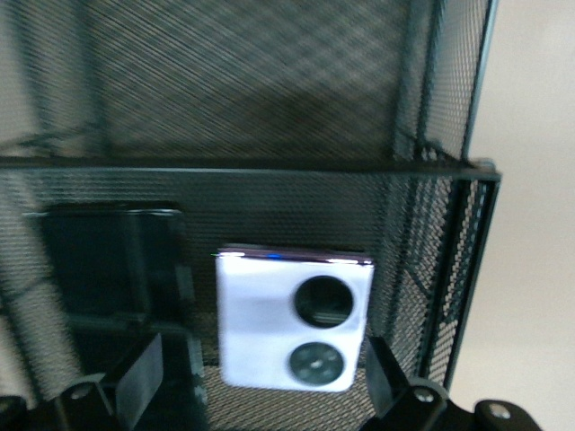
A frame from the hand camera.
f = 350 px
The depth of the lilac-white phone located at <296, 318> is 17.9 centimeters.
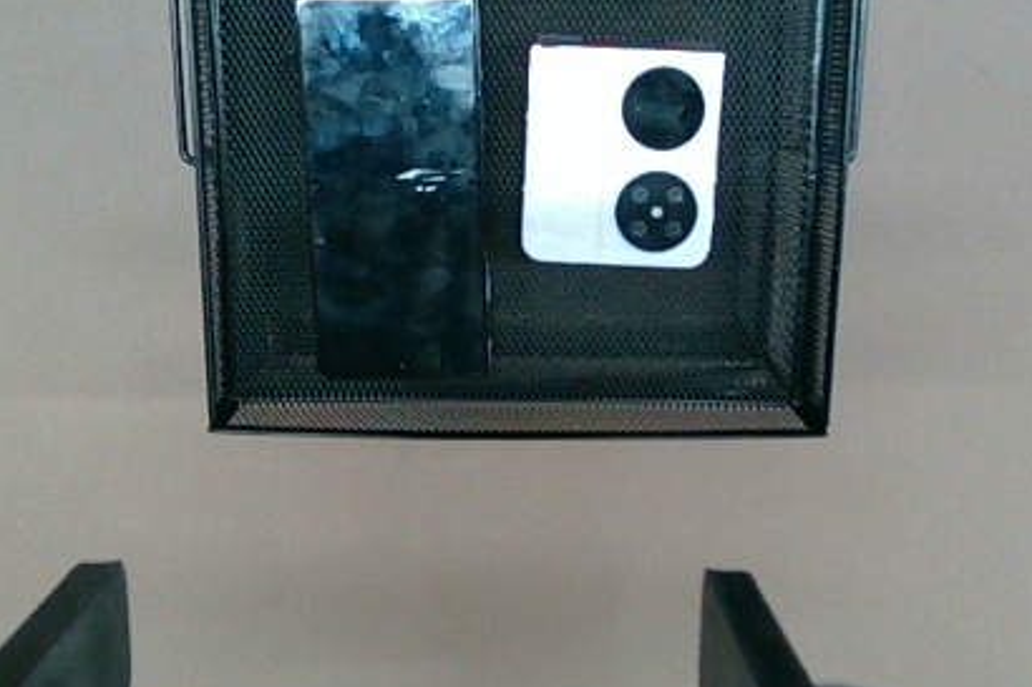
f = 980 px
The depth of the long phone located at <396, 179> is 38.8 centimeters.
